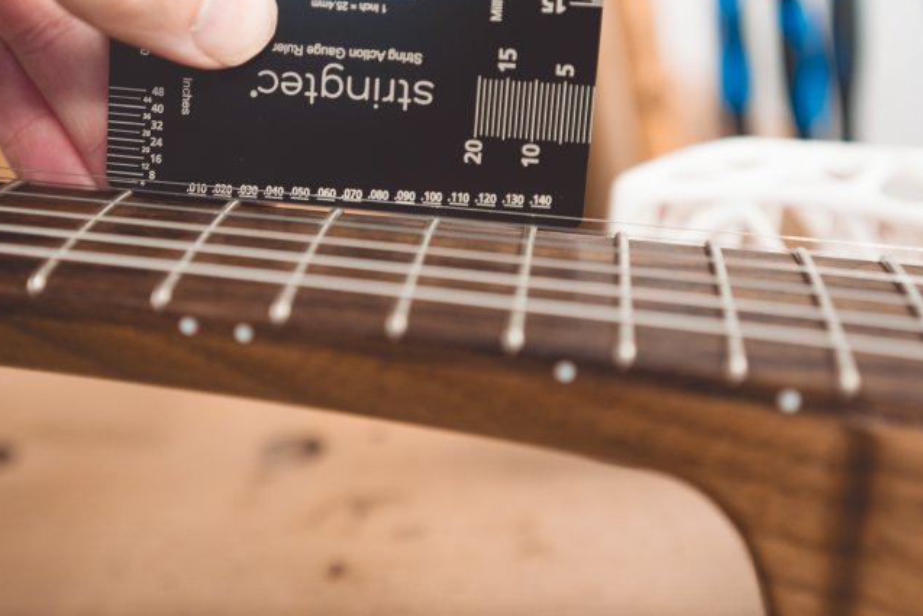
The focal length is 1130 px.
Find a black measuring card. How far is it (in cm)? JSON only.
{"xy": [386, 63], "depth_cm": 19.9}
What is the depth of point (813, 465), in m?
0.156
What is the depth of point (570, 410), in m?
0.164
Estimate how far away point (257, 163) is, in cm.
20.8
